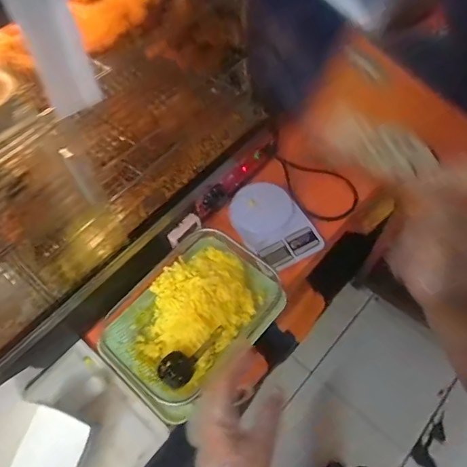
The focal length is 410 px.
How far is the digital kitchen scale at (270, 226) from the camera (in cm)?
83.7
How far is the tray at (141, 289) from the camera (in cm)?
74.9
